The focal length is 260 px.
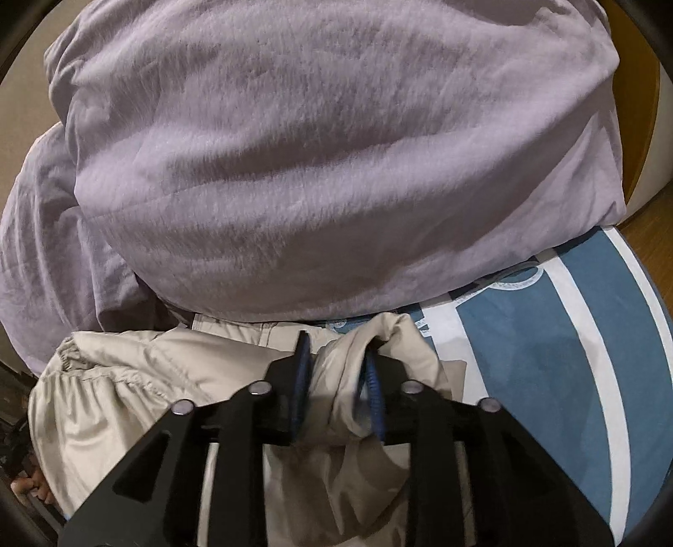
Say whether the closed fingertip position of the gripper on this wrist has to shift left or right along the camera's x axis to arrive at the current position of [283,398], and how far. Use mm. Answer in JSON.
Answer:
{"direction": "left", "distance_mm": 19}

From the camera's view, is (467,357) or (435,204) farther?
(467,357)

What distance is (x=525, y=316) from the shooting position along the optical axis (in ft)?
0.572

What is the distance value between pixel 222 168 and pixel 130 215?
0.243 feet

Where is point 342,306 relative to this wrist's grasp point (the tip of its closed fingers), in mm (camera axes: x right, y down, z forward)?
(4, -10, 74)

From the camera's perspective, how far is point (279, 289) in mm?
175

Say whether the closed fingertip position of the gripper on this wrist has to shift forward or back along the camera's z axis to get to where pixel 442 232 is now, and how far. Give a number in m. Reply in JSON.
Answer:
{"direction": "forward", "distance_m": 0.024}

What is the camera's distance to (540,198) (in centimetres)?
14.8

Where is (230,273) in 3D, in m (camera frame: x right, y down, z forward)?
(-0.067, 0.000, 0.155)

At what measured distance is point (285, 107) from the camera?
9.7 cm

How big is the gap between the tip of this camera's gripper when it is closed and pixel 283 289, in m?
0.065

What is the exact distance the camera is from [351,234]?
0.139m

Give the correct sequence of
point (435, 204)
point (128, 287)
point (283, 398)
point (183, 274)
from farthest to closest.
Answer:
point (128, 287), point (183, 274), point (435, 204), point (283, 398)

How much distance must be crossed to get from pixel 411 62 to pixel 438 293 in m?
0.166

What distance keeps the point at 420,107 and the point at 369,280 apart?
117 mm

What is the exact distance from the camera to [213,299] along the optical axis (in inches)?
7.30

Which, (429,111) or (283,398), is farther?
(429,111)

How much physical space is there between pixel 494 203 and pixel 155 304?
0.339 meters

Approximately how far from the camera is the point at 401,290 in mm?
186

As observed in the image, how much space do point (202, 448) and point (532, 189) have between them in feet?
0.788

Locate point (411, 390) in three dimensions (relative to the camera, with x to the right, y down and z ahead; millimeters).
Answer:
(25, 39, 78)

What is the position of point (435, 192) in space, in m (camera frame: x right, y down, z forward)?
(0.053, -0.043, 0.127)

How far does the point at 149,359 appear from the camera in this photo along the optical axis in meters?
0.142

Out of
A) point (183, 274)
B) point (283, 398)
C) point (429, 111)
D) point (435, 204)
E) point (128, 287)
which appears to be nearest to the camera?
point (283, 398)

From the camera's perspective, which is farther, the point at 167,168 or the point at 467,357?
the point at 467,357

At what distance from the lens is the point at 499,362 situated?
16.4cm

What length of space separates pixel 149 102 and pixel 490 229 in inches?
9.30
